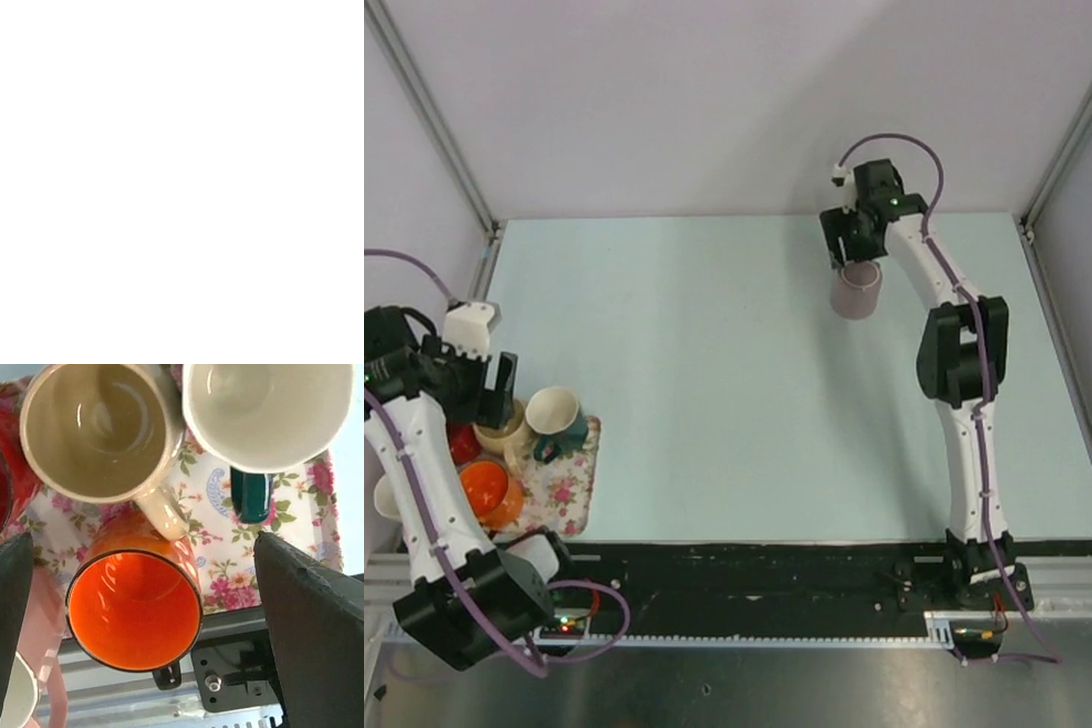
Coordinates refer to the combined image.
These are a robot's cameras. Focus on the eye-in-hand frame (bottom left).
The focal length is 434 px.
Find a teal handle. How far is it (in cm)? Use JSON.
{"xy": [252, 497], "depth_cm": 23.7}
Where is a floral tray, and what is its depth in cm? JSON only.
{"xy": [302, 500], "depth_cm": 33.5}
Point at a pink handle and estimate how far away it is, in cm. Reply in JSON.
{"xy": [57, 706], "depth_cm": 32.1}
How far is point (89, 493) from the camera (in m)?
0.250
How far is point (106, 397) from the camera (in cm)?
31.5
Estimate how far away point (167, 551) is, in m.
0.269
